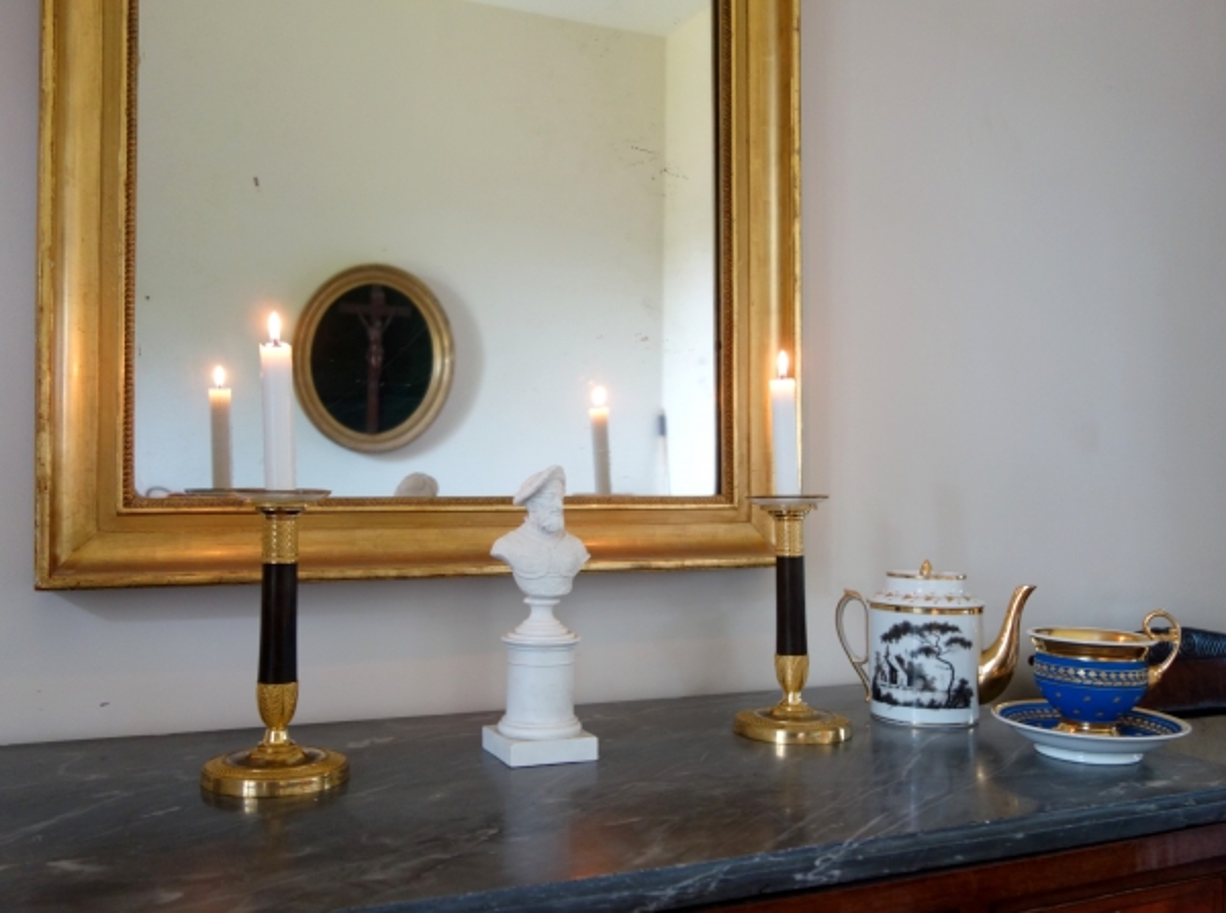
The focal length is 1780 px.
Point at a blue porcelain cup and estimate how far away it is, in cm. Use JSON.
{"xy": [1098, 670], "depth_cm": 159.7}
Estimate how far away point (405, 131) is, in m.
1.725
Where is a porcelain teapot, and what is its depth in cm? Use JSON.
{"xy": [930, 648], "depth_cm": 170.5}
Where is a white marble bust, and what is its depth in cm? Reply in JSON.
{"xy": [542, 540], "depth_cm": 159.6}
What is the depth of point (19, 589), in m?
1.600
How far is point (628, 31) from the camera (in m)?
1.830
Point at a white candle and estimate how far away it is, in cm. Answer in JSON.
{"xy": [278, 409], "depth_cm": 149.1}
